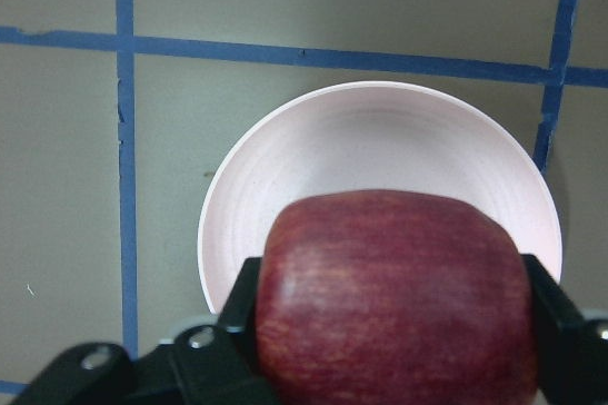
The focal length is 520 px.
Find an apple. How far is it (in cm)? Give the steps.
Position in the image: (395, 318)
Edge pixels: (256, 307), (530, 307)
Apparent size = 530 - 256 = 274 px
Real size: about 6.7 cm
Distance from the camera = focal length * real size / apparent size = 520 * 6.7 / 274 = 12.7 cm
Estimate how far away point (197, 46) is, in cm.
29.2
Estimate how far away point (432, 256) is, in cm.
12.5
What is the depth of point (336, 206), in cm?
13.9
